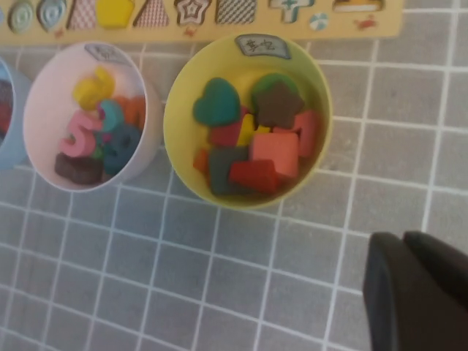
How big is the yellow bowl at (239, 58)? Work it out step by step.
True size ≈ 12.4 cm
Edge pixels: (247, 34), (247, 208)
Size in pixels = 208 - 34 = 174 px
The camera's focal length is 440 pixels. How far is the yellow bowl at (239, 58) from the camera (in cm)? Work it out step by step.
Depth = focal length · true size / size in pixels = 440 · 12.4 / 174 = 31.4 cm
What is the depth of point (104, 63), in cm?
37.4
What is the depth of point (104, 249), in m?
0.39
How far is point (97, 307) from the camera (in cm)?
38.8
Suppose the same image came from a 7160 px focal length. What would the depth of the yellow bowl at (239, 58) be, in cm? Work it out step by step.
Depth = focal length · true size / size in pixels = 7160 · 12.4 / 174 = 510.3 cm
